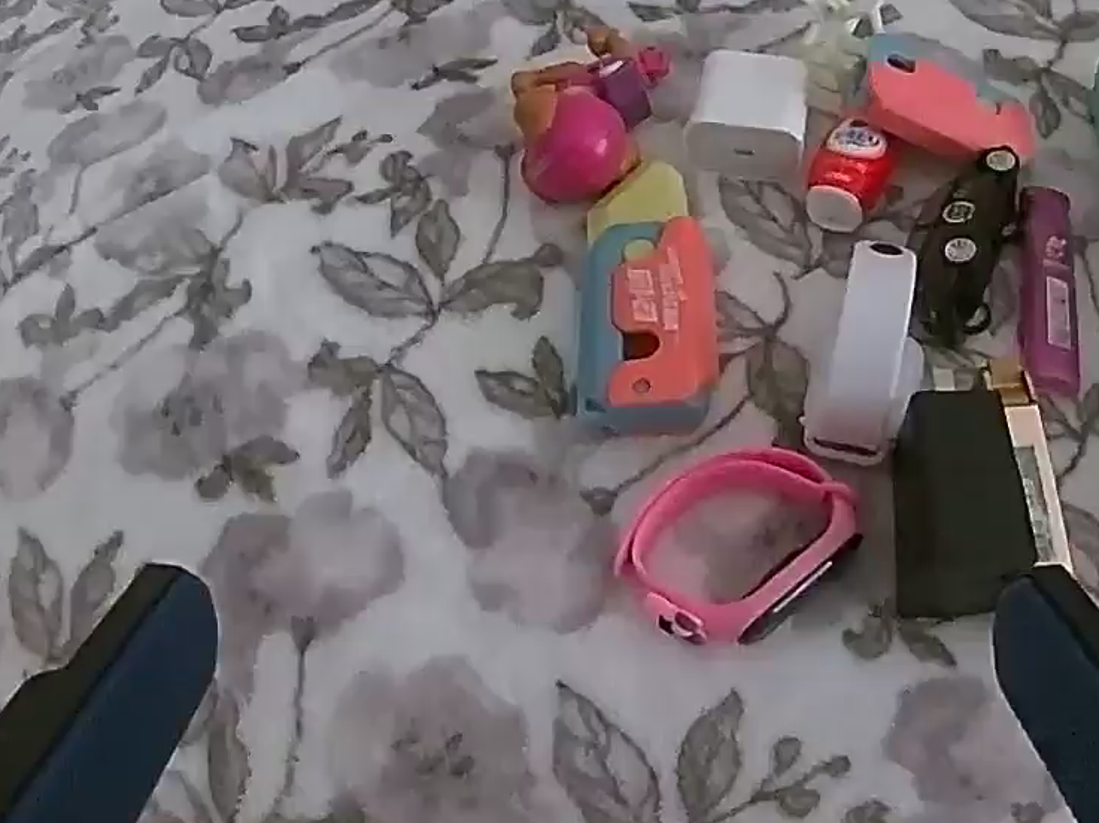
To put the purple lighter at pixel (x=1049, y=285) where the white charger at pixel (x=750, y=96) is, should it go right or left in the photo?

left

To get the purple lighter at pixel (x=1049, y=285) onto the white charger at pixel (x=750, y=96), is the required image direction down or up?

up

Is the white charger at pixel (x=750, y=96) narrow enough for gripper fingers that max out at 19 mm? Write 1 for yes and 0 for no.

0

